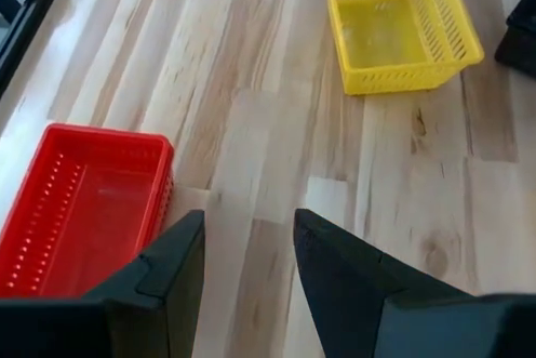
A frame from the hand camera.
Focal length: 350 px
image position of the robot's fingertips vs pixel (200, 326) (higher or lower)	higher
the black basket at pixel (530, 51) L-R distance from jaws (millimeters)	right by 274
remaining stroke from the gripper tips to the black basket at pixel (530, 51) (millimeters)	242
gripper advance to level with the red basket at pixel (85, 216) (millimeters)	195
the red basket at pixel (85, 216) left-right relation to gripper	left
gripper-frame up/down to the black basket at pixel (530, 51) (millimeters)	up by 46
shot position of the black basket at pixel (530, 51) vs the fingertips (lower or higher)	higher
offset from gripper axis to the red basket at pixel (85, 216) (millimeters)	left by 138; down by 101
